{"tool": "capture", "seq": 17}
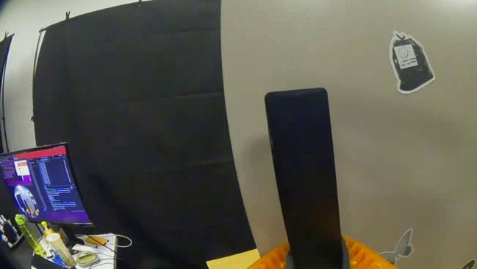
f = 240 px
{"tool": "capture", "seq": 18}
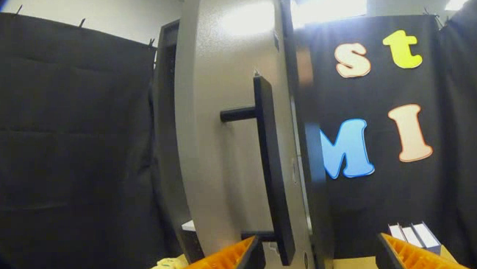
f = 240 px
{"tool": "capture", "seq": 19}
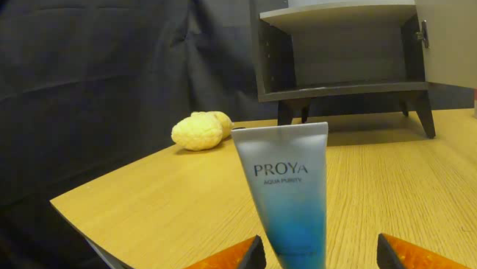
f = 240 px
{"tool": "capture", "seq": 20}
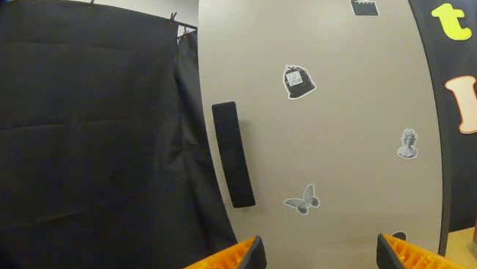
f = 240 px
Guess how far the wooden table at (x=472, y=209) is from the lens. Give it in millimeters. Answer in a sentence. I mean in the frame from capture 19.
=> That's 147 millimeters.
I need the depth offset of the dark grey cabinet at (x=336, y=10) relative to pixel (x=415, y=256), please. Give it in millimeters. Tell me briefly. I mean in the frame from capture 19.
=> 320 millimeters, approximately.
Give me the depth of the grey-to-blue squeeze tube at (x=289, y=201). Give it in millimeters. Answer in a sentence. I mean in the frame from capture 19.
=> It's 115 millimeters away.
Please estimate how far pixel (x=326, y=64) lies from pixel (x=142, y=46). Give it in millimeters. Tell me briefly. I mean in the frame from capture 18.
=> 1229 millimeters
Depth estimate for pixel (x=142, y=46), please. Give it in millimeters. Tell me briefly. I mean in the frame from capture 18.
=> About 1487 millimeters.
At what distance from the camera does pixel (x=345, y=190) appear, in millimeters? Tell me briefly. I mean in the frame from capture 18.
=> 1009 millimeters.
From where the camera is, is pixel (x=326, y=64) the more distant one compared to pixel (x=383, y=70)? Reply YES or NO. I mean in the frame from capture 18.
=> YES
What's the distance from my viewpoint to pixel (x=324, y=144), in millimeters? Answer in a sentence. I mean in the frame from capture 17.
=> I'd estimate 115 millimeters.
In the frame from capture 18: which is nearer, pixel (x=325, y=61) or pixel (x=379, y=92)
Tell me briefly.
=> pixel (x=379, y=92)
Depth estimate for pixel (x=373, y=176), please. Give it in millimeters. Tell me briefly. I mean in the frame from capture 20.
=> Estimated at 289 millimeters.
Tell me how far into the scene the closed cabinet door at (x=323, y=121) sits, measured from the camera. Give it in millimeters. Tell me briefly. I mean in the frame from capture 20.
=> Depth: 299 millimeters.
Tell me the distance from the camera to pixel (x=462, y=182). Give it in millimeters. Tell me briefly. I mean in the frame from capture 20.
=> Depth: 696 millimeters.
